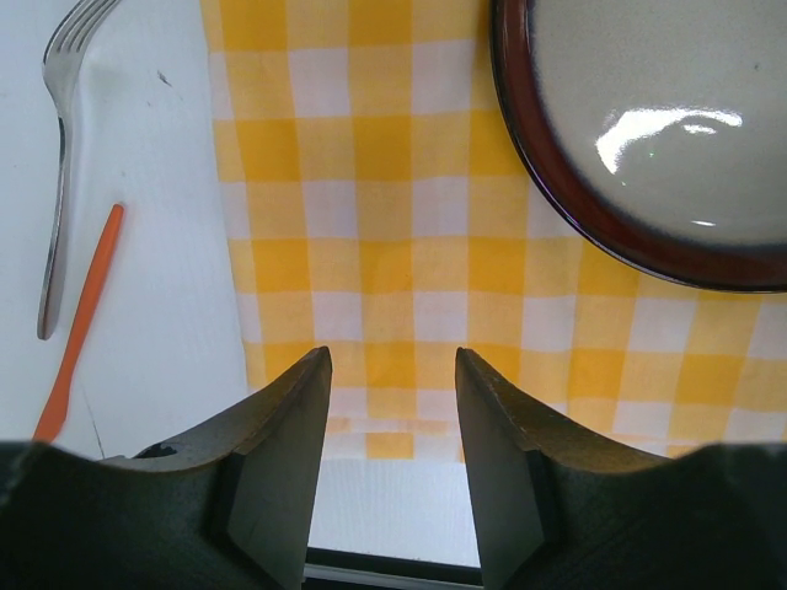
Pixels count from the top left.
[request] Is the gripper to the left of the red-rimmed plate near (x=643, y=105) in the image?
[1] Yes
[2] No
[reply] [1]
[request] Along the gripper's axis, how far is the red-rimmed plate ahead of the jaws?
[1] 6.1 centimetres
[2] 8.9 centimetres
[reply] [2]
[request] How far must the fingertips go to be at the metal fork?
[1] 10.3 centimetres
[2] 5.2 centimetres
[3] 20.2 centimetres
[4] 2.7 centimetres
[reply] [3]
